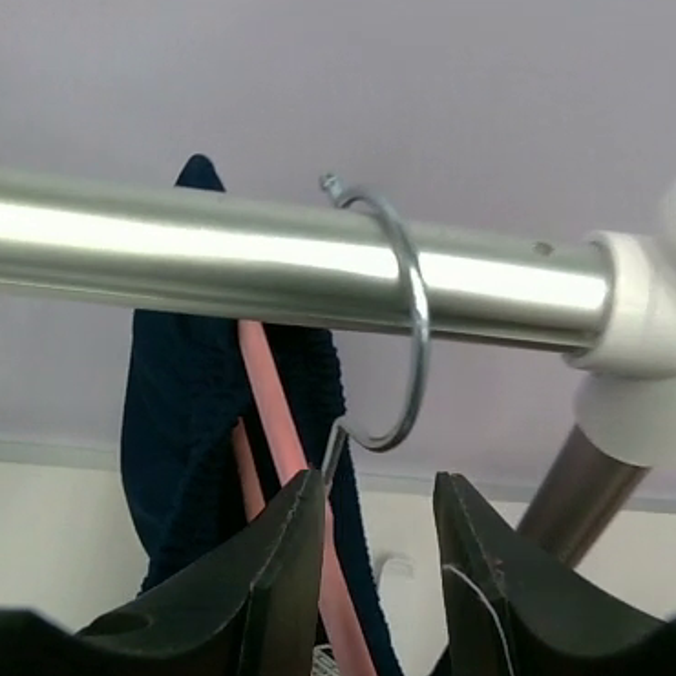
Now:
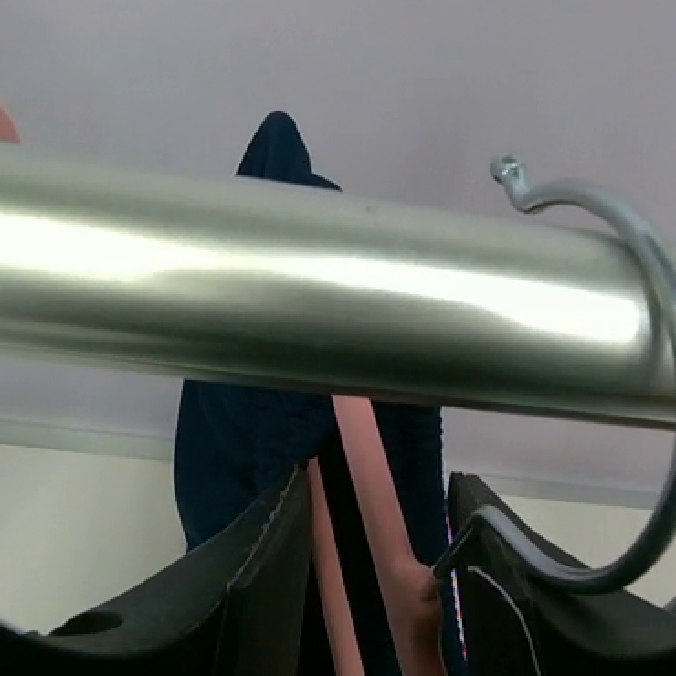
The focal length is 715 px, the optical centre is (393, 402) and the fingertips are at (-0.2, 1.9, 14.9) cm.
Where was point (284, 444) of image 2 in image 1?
[212, 418]
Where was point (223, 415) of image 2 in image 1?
[162, 405]
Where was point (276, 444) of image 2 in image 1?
[207, 420]
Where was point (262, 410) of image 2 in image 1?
[194, 396]
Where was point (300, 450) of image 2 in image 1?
[224, 420]
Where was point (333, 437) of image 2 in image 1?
[251, 409]
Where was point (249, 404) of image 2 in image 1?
[183, 393]
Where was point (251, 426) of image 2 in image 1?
[186, 411]
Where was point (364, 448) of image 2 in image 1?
[276, 418]
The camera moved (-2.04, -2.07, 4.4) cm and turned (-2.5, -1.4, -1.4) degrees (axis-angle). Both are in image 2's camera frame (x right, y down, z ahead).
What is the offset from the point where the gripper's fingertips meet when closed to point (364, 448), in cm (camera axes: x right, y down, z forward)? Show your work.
Same point in image 1: (276, 418)
Lens distortion: small
Without the rotation = (276, 418) rotated by (2.5, 1.4, 1.4) degrees = (294, 384)
Disparity in x = 294 - 364 = -70 px
Pixels from centre = 294 - 393 = -99 px
Depth = (focal length * move right - pixels from centre * move ahead) / disparity = (715 * (-2.04) - (-99) * 4.4) / (-70) = (-1458.6 - (-435.6)) / (-70) = -1023 / (-70) = 14.6 cm
Right of the camera = (x - centre x) * depth / focal length = (364 - 393) * 14.6 / 715 = -0.6 cm
Down from the camera = (y - centre y) * depth / focal length = (448 - 402) * 14.6 / 715 = 0.9 cm
From the fingertips = (right, down, depth) - fingertips = (-0.6, 0.9, 14.6) - (-0.2, 1.9, 14.9) = (-0.4, -1.0, -0.3) cm
If I closed now, would that point be between the fingertips? maybe
